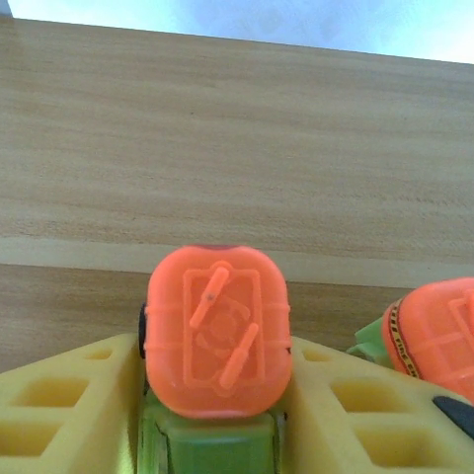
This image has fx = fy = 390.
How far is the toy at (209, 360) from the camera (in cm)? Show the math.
Physical size ≈ 2.6 cm
Opposite edges: (147, 357), (292, 364)
Size in pixels = √((292 - 147)² + (364 - 357)²) = 145 px
Distance = focal length × physical size / size in pixels = 390 × 2.6 / 145 = 7.0 cm
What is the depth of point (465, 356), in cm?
7.0
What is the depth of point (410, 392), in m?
0.065
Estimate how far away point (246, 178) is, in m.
0.132
